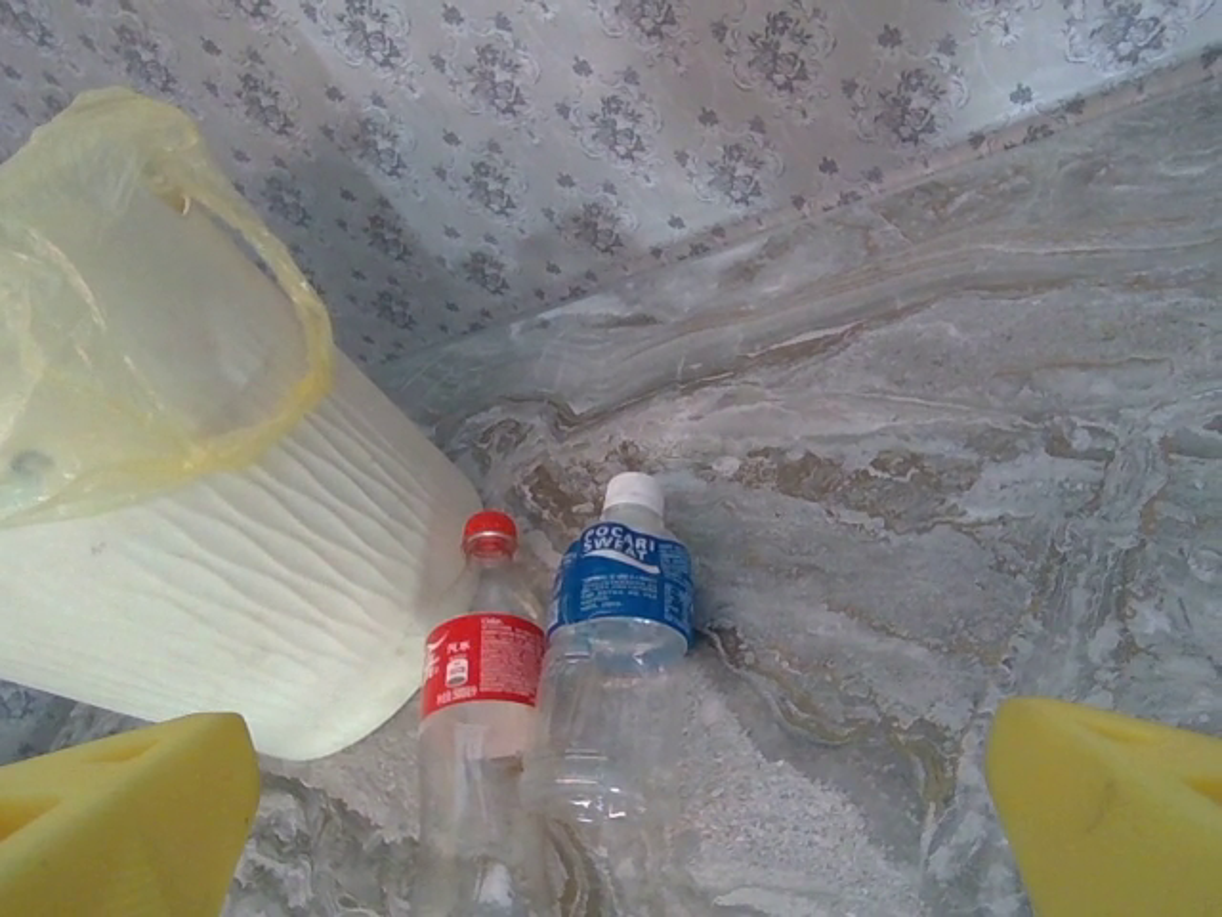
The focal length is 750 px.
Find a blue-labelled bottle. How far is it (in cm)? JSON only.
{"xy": [600, 759], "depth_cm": 30.5}
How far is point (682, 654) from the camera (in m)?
0.328
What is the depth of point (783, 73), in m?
0.453
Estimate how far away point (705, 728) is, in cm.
32.6
